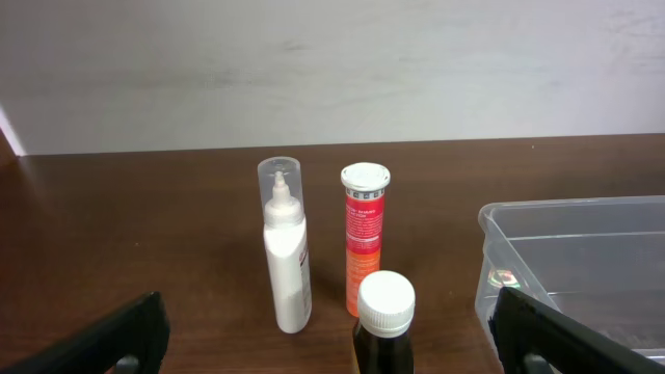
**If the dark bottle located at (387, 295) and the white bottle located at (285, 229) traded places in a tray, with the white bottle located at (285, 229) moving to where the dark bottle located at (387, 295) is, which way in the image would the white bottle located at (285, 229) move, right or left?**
right

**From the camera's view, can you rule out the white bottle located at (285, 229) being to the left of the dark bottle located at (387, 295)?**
no

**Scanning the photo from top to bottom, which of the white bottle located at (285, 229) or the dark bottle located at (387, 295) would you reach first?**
the white bottle

